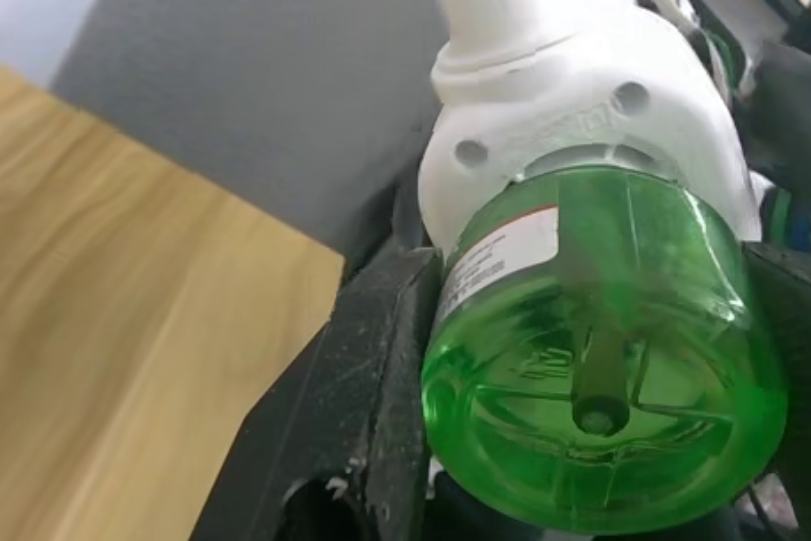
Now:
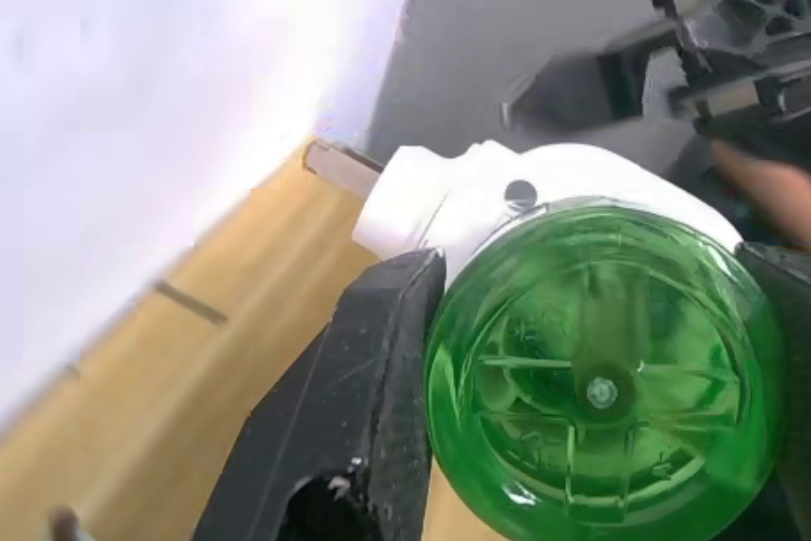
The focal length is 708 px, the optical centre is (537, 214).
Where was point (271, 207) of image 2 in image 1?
out of view
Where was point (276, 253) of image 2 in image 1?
out of view
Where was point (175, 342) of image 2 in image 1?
out of view
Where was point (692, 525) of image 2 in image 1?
on the gripper
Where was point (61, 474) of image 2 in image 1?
out of view
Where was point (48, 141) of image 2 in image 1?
out of view
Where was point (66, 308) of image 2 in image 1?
out of view
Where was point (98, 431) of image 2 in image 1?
out of view
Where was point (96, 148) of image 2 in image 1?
out of view
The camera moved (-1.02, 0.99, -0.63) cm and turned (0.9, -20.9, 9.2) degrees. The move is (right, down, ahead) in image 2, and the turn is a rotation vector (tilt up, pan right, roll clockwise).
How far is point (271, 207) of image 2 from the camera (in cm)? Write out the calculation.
Match in image 1: out of view, so can't triangulate
Estimated depth ≈ 49.9 cm
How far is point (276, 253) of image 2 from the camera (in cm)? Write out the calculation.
Match in image 1: out of view, so can't triangulate
Estimated depth ≈ 45.9 cm
